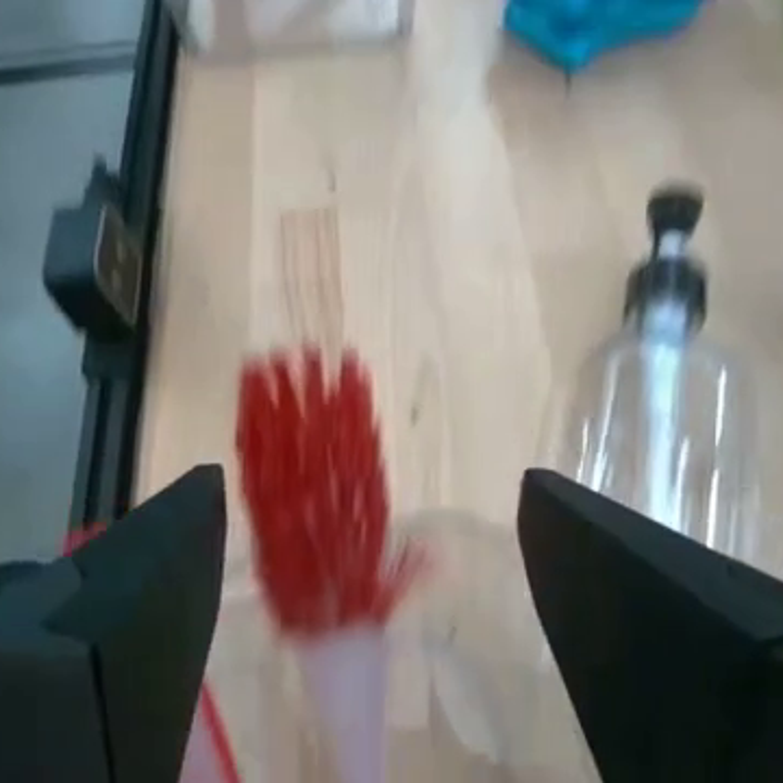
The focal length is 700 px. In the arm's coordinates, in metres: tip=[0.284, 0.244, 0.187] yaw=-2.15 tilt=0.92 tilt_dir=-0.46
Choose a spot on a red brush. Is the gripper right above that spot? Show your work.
Red brush: at (314, 490)
Spot straight below the gripper: (416, 691)
Offset right in the picture: about -0.015 m
Offset up in the picture: about 0.017 m
Picture right, in the arm's axes = (cos(yaw), sin(yaw)) = (cos(-2.15), sin(-2.15)) = (-0.547, -0.837)
Picture up, in the arm's axes = (-sin(yaw), cos(yaw)) = (0.837, -0.547)
Move = offset right * picture right + offset up * picture up = -0.015 * (-0.547, -0.837) + 0.017 * (0.837, -0.547) = (0.022, 0.003) m
Target = tip + move = (0.284, 0.244) + (0.022, 0.003) = (0.306, 0.247) m
Length of the move = sqrt(0.022^2 + 0.003^2) = 0.022 m
Lined up (within 0.02 m)? 0.022 >= 0.02, so no
